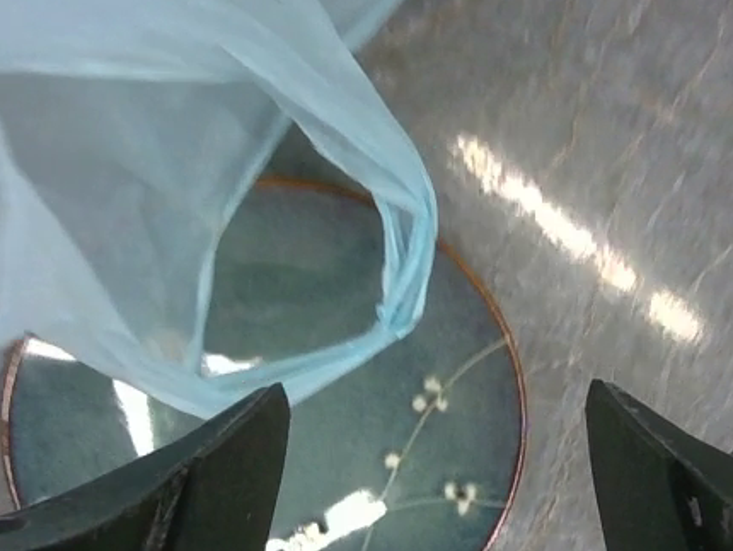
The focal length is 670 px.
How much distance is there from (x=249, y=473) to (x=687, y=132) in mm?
268

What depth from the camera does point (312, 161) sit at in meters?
0.291

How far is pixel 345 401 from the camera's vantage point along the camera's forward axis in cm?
29.7

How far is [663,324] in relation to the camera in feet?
1.015

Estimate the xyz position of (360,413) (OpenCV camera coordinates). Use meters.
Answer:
(-0.002, 0.062, 0.298)

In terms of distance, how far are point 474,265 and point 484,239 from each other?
1.2cm

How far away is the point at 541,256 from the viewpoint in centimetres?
30.3

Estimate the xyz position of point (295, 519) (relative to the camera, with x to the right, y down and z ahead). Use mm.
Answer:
(-32, 110, 301)

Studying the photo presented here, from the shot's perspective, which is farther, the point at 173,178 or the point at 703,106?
the point at 703,106

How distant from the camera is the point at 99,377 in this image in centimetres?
28.9

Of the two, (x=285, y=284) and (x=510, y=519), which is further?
(x=510, y=519)

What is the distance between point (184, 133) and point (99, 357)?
3.87 inches

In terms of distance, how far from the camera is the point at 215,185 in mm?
277

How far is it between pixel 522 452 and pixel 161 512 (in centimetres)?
23.0

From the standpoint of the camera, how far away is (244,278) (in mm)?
288

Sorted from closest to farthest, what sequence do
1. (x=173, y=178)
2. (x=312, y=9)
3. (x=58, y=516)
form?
1. (x=58, y=516)
2. (x=312, y=9)
3. (x=173, y=178)

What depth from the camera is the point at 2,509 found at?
0.304m

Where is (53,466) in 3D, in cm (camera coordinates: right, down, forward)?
(-12.7, 7.9, 28.4)

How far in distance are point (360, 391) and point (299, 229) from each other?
0.076 meters

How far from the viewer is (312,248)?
0.286 meters

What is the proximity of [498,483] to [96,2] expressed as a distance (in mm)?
233

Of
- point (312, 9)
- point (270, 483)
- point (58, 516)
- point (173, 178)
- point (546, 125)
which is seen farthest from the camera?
point (546, 125)

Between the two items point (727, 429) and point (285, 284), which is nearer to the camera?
point (285, 284)
